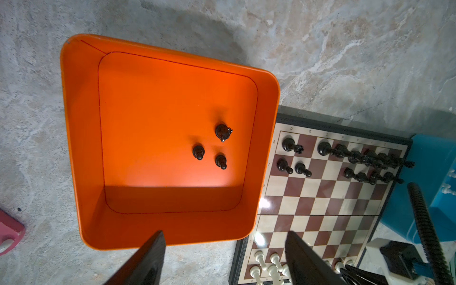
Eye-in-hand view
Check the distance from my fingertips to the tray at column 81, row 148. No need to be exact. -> about 15 cm
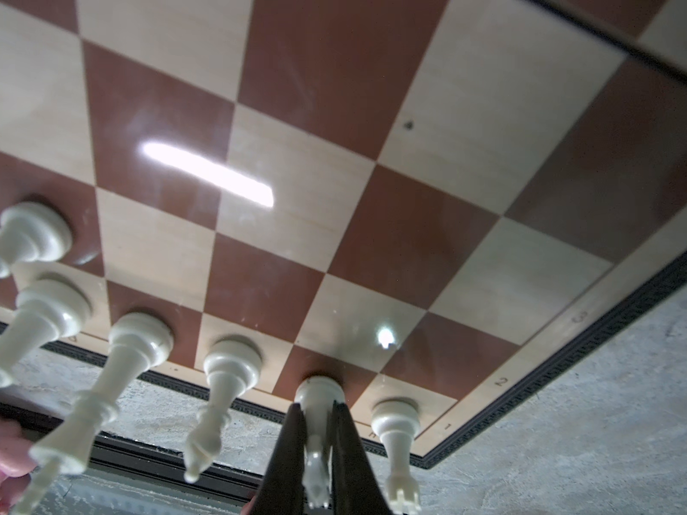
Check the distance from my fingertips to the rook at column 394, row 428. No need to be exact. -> about 3 cm
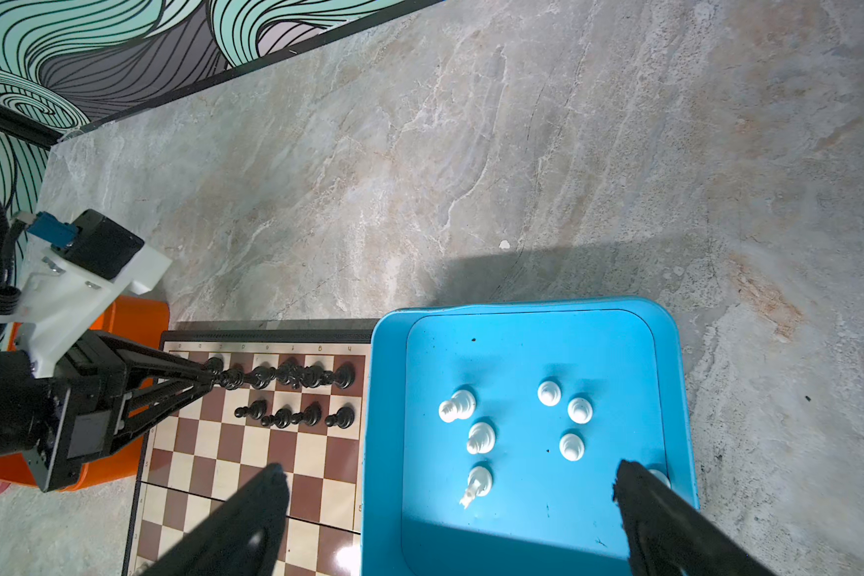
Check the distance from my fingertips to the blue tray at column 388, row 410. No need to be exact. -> about 16 cm
